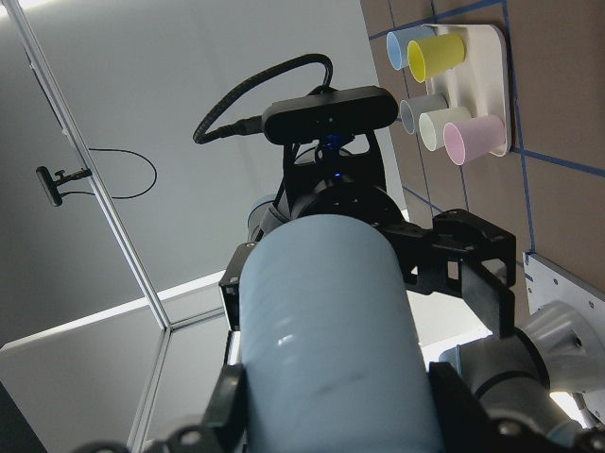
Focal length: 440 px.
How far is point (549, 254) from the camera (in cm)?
75.5
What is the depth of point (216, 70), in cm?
197.6
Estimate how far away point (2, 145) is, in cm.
207.1
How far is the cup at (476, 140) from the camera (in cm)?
75.3
